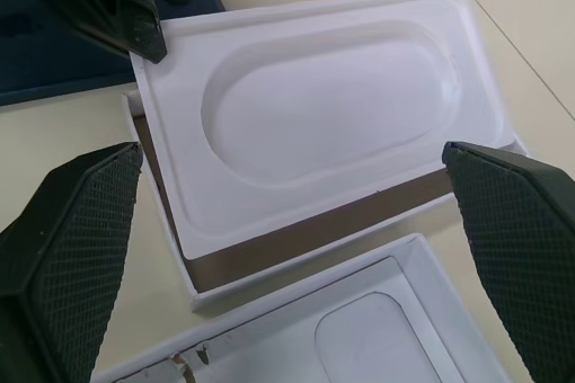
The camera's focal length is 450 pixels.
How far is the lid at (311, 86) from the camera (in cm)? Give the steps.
Actual size: about 7.7 cm
Edge pixels: (283, 5), (351, 202)
Apparent size = sqrt((351 - 283)^2 + (202 - 5)^2) = 208 px
Distance from the camera = focal length * actual size / apparent size = 450 * 7.7 / 208 = 16.7 cm
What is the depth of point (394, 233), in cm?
17.9
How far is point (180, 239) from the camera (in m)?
0.143
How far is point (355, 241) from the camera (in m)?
0.171
